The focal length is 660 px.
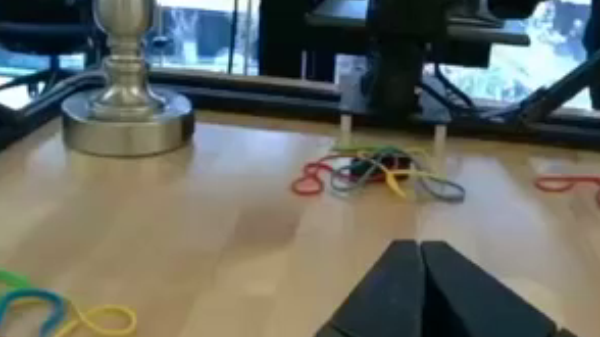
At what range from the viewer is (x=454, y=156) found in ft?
2.258

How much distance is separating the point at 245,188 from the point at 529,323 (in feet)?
1.693

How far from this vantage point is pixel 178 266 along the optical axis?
45.9 cm

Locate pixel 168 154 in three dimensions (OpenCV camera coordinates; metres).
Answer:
(-0.125, -0.014, 0.644)

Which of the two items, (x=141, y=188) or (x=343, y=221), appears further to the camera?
(x=141, y=188)

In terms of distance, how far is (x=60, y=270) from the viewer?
44.5cm

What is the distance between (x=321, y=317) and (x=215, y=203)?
17.8 cm

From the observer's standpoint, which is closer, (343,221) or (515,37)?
(343,221)

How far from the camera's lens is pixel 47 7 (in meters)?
2.827

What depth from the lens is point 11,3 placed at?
2.840 meters

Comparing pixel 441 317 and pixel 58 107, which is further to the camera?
pixel 58 107

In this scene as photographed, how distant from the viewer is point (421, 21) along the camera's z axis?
2.301 feet

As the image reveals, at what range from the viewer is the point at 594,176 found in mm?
663

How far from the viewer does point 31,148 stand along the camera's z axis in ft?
2.093

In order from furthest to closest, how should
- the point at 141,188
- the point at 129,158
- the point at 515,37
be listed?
the point at 515,37 > the point at 129,158 > the point at 141,188

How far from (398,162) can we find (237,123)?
0.201 m

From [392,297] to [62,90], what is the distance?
71.6cm

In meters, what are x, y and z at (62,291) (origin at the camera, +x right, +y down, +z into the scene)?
(-0.148, 0.076, 0.423)

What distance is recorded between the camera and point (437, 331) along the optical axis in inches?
3.46

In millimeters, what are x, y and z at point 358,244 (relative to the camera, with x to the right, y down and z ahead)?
(45, 57, 501)

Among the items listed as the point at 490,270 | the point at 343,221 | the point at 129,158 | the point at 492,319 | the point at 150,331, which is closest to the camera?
the point at 492,319

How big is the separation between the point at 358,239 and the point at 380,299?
16.92 inches

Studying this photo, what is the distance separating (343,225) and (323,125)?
243mm
